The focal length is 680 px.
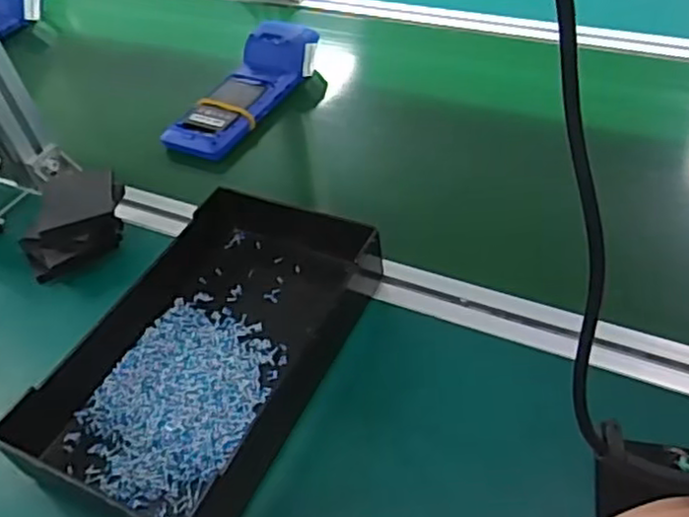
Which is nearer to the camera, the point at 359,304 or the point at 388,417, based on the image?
the point at 388,417

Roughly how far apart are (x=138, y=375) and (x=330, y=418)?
0.15 m

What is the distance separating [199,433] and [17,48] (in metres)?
0.81

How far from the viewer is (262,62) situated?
2.630ft

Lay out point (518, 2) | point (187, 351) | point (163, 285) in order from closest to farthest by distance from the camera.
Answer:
point (187, 351) < point (163, 285) < point (518, 2)

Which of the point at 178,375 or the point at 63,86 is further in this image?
the point at 63,86

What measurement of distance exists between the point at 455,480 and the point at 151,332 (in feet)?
0.87

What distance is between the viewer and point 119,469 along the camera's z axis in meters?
0.49

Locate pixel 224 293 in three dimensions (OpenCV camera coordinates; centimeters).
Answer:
(-9.9, 2.8, 58.0)

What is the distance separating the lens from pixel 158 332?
559mm

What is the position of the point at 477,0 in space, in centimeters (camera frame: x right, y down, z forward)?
(23.0, -44.7, 112.1)

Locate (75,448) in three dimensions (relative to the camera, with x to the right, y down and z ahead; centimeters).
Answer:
(-18.5, 13.0, 50.3)

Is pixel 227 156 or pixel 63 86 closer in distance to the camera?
pixel 227 156

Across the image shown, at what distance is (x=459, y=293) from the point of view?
56.0 cm

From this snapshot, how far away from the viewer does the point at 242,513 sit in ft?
1.47

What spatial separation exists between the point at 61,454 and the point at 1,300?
19.9 centimetres

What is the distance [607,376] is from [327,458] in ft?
0.71

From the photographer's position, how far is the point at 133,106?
1.71 metres

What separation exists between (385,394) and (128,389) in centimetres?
19.1

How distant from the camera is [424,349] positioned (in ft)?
1.71

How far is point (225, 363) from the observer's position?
1.734ft

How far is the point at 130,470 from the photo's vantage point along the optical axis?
0.48 m

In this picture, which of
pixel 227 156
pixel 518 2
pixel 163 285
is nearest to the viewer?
pixel 163 285
